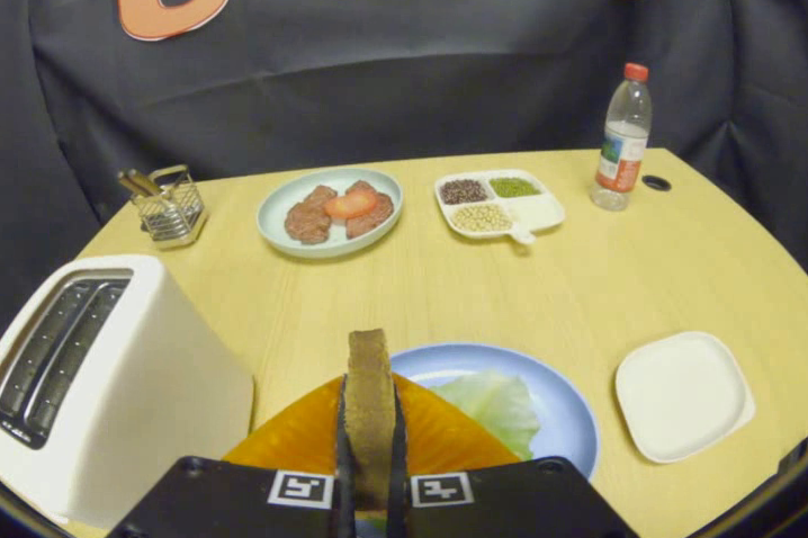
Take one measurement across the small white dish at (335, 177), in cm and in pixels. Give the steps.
Physical size ~ 20.1 cm
Edge pixels: (258, 225), (402, 201)
Size in pixels = sqrt((402 - 258)**2 + (225 - 201)**2) = 146 px
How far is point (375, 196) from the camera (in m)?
0.506
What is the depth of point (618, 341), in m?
0.271
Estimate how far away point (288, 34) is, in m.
0.607
